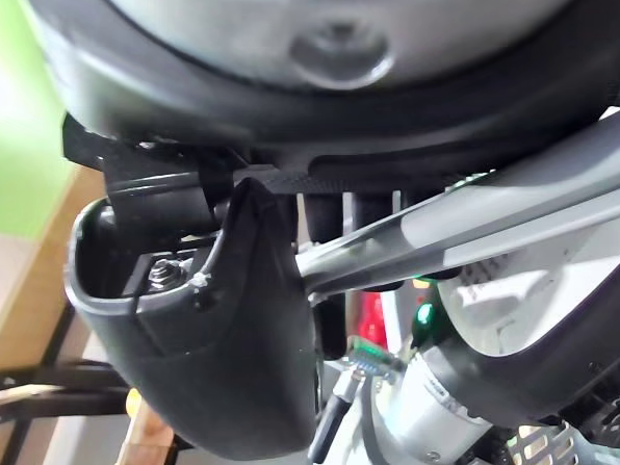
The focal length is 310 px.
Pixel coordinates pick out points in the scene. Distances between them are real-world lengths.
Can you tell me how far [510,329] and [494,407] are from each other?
0.034 m

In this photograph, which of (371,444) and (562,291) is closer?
(562,291)

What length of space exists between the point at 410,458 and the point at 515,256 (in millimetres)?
122

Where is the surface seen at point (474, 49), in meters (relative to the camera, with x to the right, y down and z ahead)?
(0.024, -0.026, 0.045)

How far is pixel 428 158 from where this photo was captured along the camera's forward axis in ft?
0.197

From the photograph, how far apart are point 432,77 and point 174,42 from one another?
0.123 feet

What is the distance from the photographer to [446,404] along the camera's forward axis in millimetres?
125

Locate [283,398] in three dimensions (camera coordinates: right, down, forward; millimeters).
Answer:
(-6, 40, 74)

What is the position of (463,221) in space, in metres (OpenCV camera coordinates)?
(0.035, -0.003, 0.070)

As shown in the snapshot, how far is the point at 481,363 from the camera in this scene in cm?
10.4

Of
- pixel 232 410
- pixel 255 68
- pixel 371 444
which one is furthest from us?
pixel 371 444

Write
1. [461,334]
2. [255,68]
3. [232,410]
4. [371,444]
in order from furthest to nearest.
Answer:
[371,444]
[461,334]
[232,410]
[255,68]

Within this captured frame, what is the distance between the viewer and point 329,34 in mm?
42

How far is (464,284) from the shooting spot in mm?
106

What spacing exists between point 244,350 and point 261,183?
0.034 metres

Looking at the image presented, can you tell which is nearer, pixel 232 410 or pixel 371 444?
pixel 232 410

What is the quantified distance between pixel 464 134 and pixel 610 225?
0.176 ft

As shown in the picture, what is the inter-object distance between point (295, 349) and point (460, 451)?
0.128m

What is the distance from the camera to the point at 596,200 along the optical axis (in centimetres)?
5.6

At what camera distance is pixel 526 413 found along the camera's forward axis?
101 millimetres

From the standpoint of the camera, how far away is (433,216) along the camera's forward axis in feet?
0.245

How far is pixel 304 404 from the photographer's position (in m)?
0.082

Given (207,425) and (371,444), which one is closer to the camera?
(207,425)
